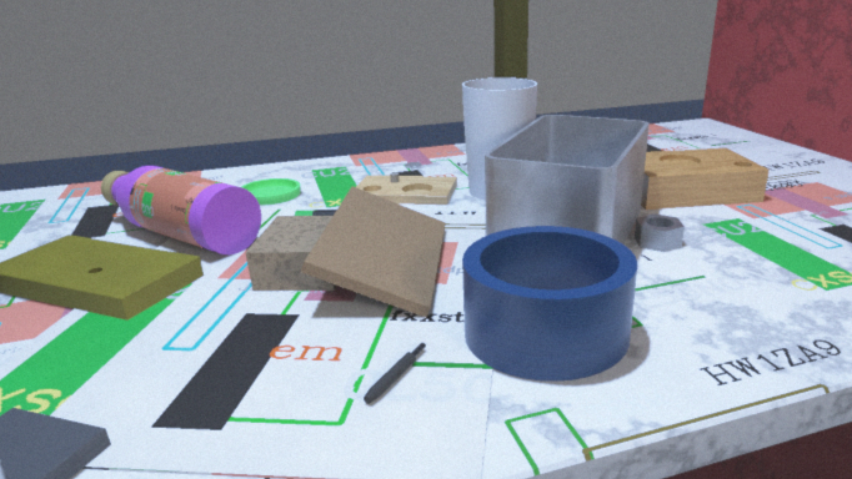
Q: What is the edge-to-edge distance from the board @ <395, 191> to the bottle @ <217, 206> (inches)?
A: 4.2
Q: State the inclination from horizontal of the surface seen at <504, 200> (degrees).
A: 90
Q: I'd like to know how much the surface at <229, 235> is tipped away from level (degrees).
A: 90
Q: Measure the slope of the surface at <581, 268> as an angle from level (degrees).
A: 90
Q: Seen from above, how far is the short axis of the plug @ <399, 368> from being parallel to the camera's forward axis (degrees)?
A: 60
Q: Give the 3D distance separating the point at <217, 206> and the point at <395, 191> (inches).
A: 6.7
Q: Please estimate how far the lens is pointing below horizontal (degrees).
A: 23
